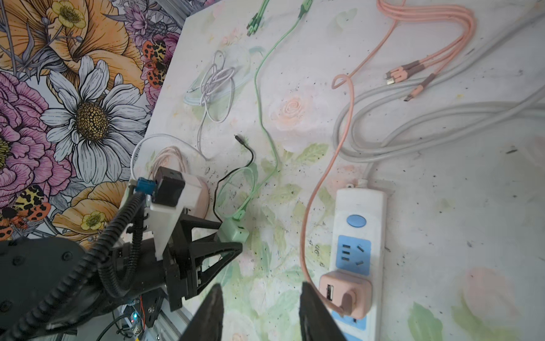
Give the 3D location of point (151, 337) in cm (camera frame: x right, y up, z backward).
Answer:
(-24.8, -31.9, -40.4)

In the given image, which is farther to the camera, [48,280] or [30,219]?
[30,219]

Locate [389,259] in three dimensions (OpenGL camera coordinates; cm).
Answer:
(12.9, -9.3, -23.8)

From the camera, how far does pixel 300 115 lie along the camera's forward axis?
1.156ft

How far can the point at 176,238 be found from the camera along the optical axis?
249 millimetres

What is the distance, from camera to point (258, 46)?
46.1 cm

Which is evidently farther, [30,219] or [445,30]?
[30,219]

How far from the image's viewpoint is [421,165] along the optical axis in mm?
246

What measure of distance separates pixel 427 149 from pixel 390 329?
187mm

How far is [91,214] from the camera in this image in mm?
621

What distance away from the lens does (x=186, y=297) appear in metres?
0.238

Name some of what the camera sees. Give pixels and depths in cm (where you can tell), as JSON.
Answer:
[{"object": "green plug", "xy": [233, 231], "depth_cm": 28.5}, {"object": "pink cable", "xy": [401, 73]}, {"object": "pink adapter", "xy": [346, 292], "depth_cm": 17.7}, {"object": "white power strip", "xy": [359, 204], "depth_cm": 24.2}]

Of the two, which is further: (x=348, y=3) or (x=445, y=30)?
(x=348, y=3)

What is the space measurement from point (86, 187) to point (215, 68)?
51.8 cm

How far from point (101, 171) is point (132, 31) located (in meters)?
0.428

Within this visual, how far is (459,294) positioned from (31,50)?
90.5cm

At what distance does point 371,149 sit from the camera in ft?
0.902

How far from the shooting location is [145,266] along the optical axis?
0.734 feet
